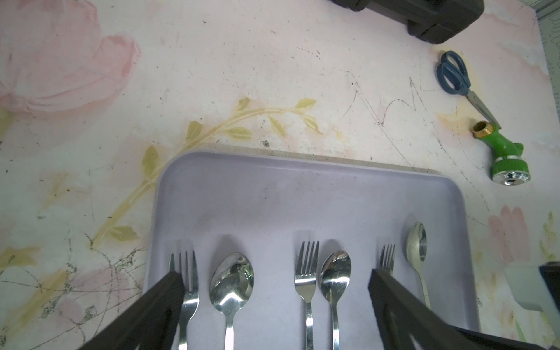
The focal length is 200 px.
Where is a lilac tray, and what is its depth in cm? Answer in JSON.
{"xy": [249, 204], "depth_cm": 19.7}
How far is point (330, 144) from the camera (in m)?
0.238
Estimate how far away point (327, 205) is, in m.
0.223
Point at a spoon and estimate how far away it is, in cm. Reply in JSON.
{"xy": [232, 283], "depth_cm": 16.4}
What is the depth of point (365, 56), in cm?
27.5
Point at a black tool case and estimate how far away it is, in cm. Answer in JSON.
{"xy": [434, 19], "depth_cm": 27.2}
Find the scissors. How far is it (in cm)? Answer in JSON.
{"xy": [452, 71], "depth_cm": 31.4}
